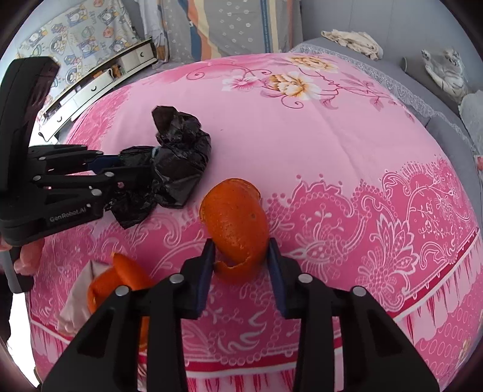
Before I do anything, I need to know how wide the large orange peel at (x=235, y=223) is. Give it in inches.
1.4 inches

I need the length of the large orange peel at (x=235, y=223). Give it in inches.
2.6 inches

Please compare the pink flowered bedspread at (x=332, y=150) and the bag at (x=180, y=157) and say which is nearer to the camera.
the bag

